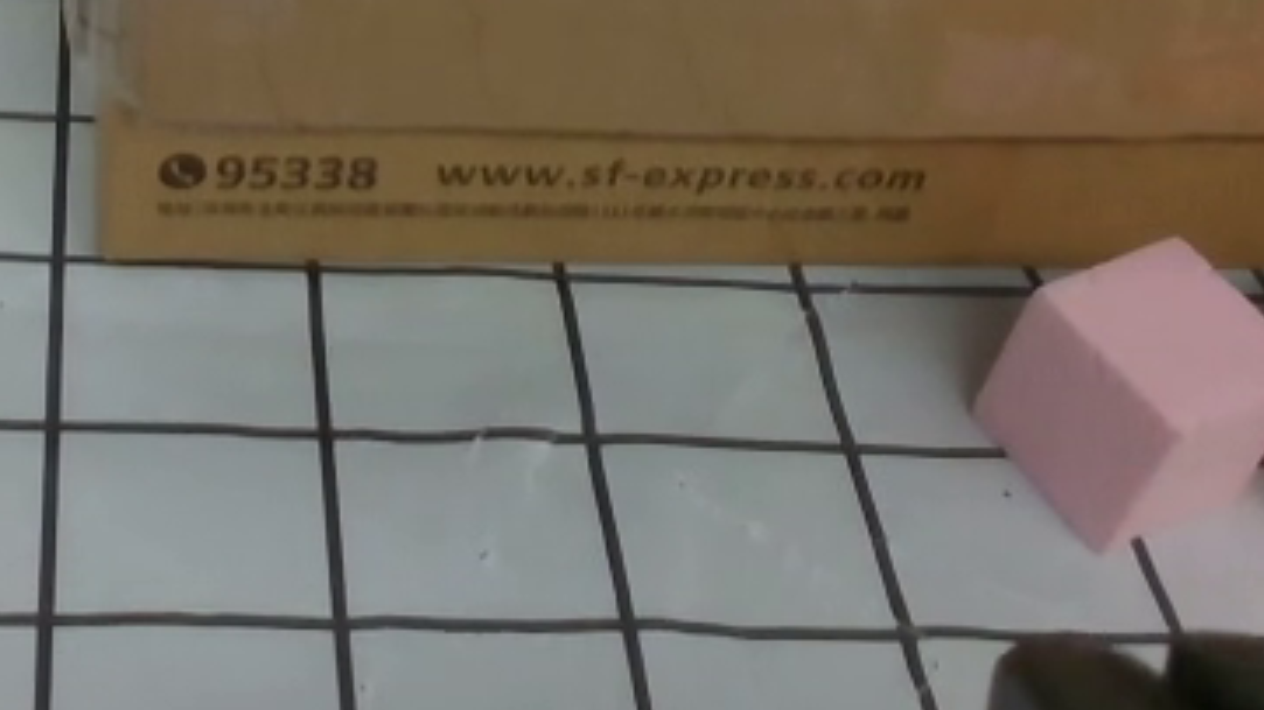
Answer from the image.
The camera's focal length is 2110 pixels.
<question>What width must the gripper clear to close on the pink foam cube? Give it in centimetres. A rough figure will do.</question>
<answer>Close to 5 cm.</answer>
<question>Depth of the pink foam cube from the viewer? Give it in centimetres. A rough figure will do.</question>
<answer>The camera is 36 cm from the pink foam cube.</answer>
